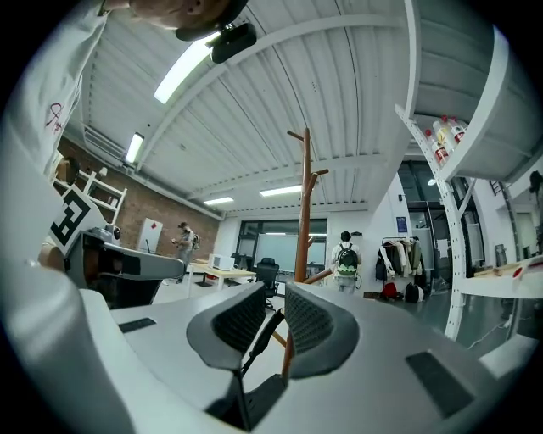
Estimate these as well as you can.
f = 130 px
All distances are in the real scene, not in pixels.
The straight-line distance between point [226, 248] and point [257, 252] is 4 feet.
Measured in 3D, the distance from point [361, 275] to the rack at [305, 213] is 11 feet.
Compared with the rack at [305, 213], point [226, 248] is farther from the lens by 15 feet.
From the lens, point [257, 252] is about 16 feet away.
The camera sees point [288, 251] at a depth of 14 feet.
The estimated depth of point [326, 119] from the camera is 5 feet.
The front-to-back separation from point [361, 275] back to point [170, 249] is 3 feet.
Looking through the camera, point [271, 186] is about 11 feet away.
